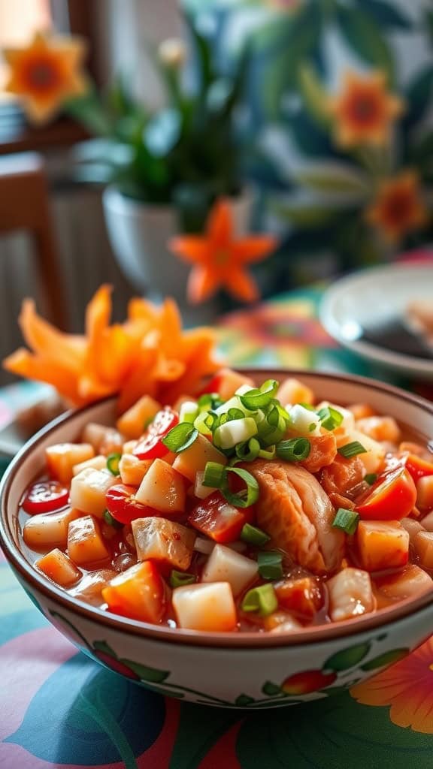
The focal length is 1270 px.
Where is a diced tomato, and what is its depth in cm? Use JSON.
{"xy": [219, 518], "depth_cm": 50.5}
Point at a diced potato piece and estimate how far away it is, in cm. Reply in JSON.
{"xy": [163, 541], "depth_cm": 50.5}
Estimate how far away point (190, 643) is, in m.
0.465
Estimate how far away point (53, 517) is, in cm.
53.2
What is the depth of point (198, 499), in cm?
52.1
